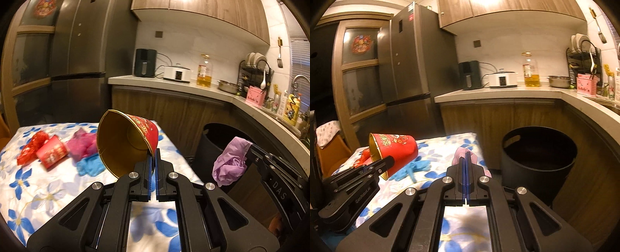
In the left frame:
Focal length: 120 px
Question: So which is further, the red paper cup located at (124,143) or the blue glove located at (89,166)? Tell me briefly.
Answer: Probably the blue glove.

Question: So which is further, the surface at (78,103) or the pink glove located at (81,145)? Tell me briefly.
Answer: Probably the surface at (78,103).

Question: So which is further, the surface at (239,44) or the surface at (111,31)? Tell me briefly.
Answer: Probably the surface at (239,44).

